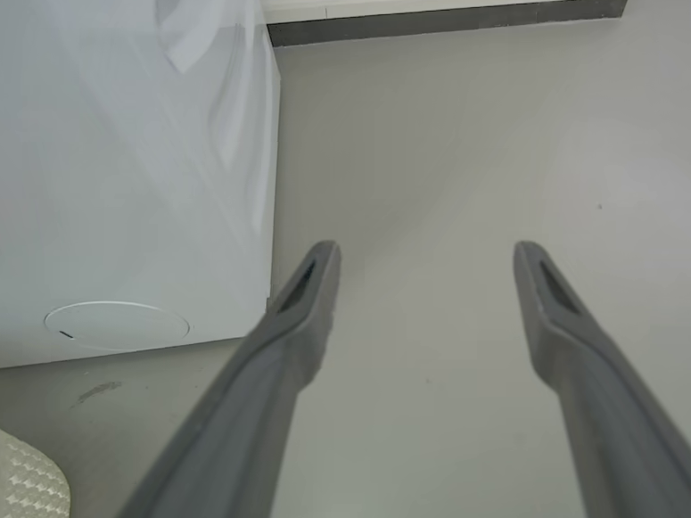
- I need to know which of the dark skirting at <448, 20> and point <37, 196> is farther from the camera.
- The dark skirting at <448, 20>, it's more distant.
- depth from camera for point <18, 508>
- 35.6 centimetres, roughly.
